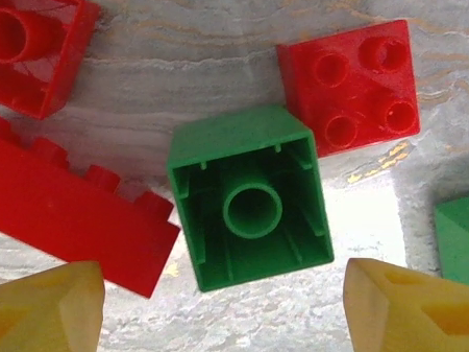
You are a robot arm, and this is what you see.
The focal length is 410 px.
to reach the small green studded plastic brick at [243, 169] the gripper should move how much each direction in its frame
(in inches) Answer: 0.2 inches right / 0.8 inches up / 0.6 inches forward
